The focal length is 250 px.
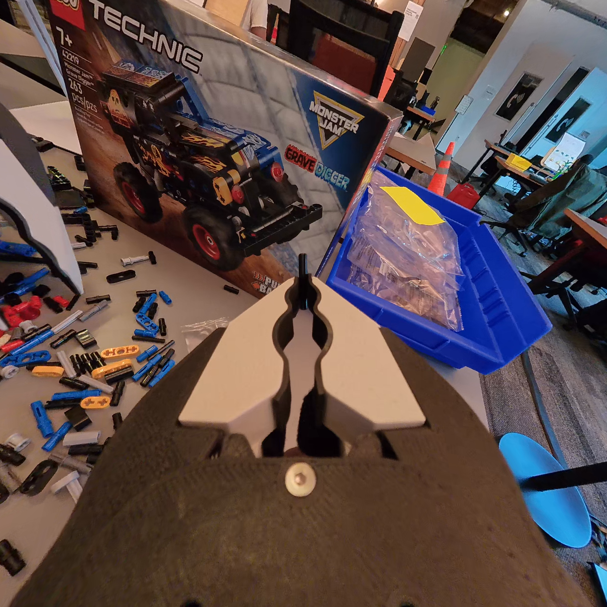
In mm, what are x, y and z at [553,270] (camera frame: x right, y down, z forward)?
(1757, -234, 1788)

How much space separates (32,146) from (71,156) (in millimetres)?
240

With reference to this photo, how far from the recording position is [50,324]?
19.3 centimetres

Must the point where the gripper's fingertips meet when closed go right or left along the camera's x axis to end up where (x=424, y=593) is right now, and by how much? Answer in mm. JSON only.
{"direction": "right", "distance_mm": 17}

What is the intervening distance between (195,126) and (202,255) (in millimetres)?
117

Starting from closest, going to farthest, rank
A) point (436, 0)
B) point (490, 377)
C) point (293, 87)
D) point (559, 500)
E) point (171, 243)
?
point (293, 87)
point (171, 243)
point (559, 500)
point (490, 377)
point (436, 0)

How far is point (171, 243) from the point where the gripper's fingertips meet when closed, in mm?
199

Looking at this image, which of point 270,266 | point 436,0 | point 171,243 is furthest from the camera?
point 436,0

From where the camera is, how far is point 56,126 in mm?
366

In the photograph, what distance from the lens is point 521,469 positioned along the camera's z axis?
102.9 cm

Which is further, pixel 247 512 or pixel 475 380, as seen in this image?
pixel 475 380

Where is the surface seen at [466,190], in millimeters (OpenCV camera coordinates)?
(2133, -1486, 3339)

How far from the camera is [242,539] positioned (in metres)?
0.042

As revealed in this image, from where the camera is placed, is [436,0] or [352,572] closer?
[352,572]

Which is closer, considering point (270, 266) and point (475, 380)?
point (270, 266)

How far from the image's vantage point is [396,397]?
0.228 ft

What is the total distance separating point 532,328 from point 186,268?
0.360 metres

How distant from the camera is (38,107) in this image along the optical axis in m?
0.382

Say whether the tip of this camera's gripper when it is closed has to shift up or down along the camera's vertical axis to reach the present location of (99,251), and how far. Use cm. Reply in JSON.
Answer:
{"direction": "up", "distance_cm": 3.6}

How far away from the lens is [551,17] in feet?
15.148

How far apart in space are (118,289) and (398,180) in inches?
16.95

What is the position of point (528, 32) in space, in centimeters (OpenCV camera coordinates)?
(427.5, -513.9, 483.4)

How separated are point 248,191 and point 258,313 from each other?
14.6 cm

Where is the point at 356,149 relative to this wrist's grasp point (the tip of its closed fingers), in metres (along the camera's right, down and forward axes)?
(0.034, -0.084, 0.011)

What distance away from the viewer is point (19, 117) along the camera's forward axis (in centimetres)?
34.9

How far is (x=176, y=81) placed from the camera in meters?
0.180

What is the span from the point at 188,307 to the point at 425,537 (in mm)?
243
